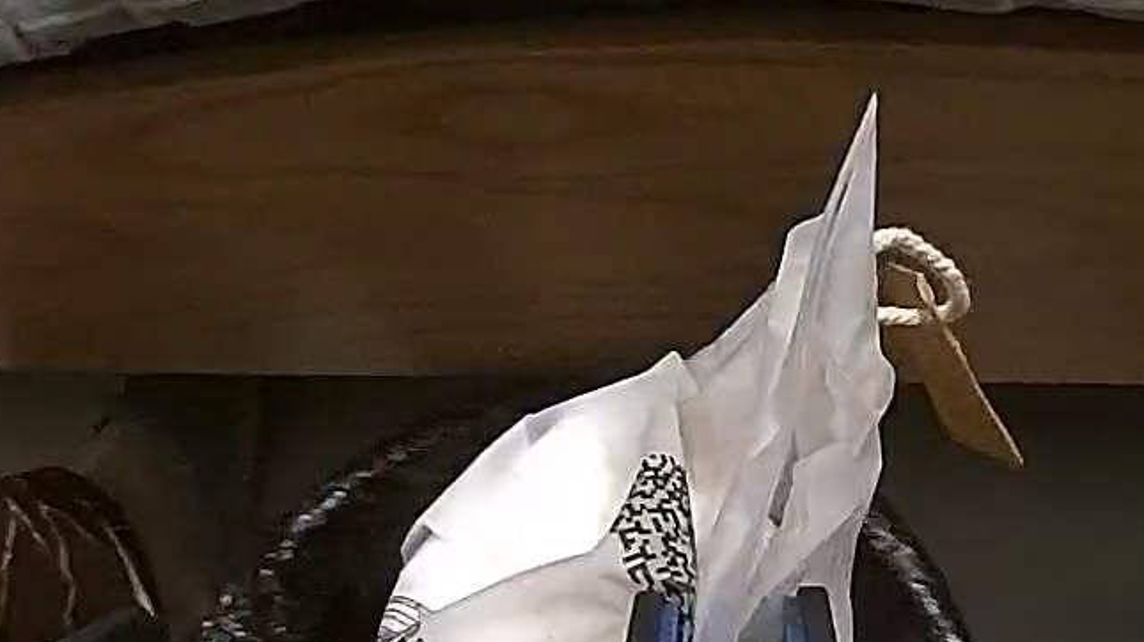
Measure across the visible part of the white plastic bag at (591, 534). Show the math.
True size ≈ 5.8 cm
Edges: (427, 512), (851, 570)
Apparent size = √((851 − 427)² + (570 − 512)²) = 428 px
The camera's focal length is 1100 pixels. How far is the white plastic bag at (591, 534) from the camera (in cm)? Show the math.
Distance = focal length × true size ÷ apparent size = 1100 × 5.8 ÷ 428 = 14.9 cm
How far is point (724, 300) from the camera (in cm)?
34.4
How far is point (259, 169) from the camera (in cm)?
29.6
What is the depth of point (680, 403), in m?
0.149
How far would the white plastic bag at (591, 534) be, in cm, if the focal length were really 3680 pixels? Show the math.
Distance = focal length × true size ÷ apparent size = 3680 × 5.8 ÷ 428 = 49.9 cm
